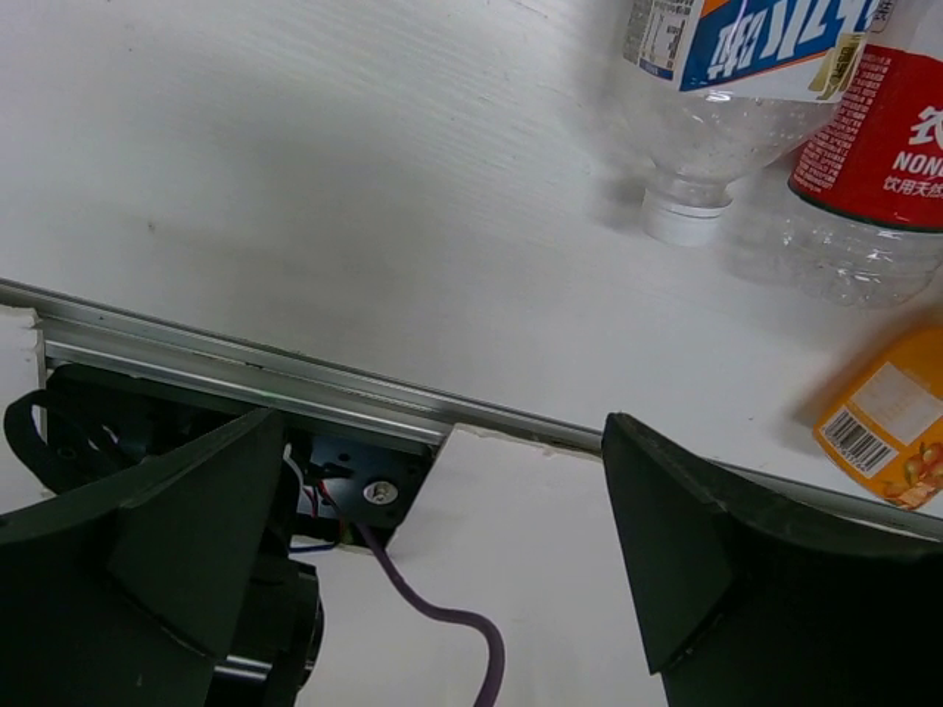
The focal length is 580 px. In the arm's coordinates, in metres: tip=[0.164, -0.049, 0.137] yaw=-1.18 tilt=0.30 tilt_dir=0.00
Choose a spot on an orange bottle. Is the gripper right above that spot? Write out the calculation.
Orange bottle: at (881, 430)
Spot straight below the gripper: (415, 229)
Offset right in the picture ≈ 0.237 m
Offset up in the picture ≈ -0.103 m
Picture right, in the arm's axes = (cos(yaw), sin(yaw)) = (cos(-1.18), sin(-1.18)) = (0.381, -0.925)
Picture up, in the arm's axes = (-sin(yaw), cos(yaw)) = (0.925, 0.381)
Move = offset right · picture right + offset up · picture up = 0.237 · (0.381, -0.925) + (-0.103) · (0.925, 0.381) = (-0.005, -0.258) m
Target = tip + move = (0.164, -0.049) + (-0.005, -0.258) = (0.159, -0.307) m
Length of the move = √((-0.005)² + (-0.258)²) = 0.258 m
Lined up (within 0.02 m)? 0.258 ≥ 0.02, so no
